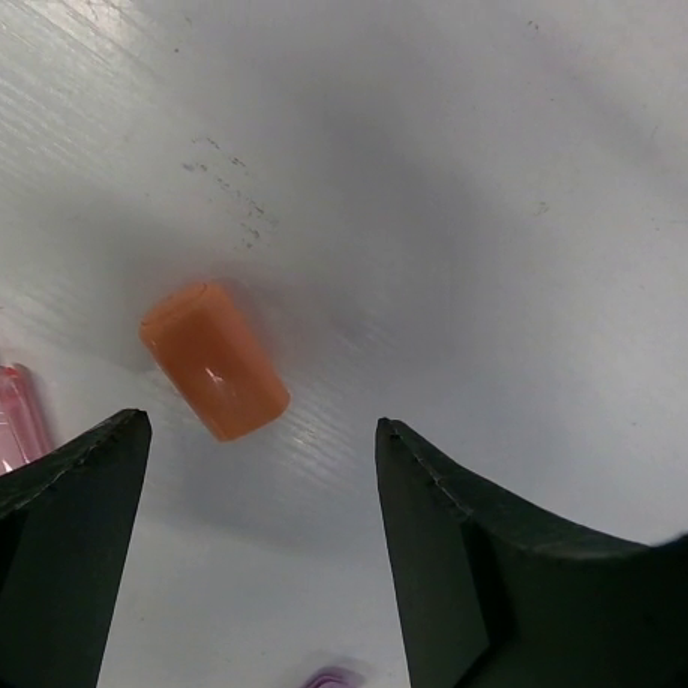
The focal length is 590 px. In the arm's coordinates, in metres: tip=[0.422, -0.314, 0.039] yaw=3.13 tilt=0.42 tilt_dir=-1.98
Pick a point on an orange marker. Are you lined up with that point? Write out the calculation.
Orange marker: at (197, 335)
Spot straight below the gripper: (255, 416)
Error right in the picture ≈ -0.014 m
Error up in the picture ≈ 0.024 m
Picture right, in the arm's axes = (cos(yaw), sin(yaw)) = (cos(3.13), sin(3.13)) = (-1.000, 0.012)
Picture up, in the arm's axes = (-sin(yaw), cos(yaw)) = (-0.012, -1.000)
Move = error right · picture right + error up · picture up = -0.014 · (-1.000, 0.012) + 0.024 · (-0.012, -1.000) = (0.014, -0.024) m
Target = tip + move = (0.422, -0.314) + (0.014, -0.024) = (0.436, -0.338) m
Distance to move = √(0.014² + (-0.024)²) = 0.028 m
Lined up (within 0.02 m)? 0.028 ≥ 0.02, so no
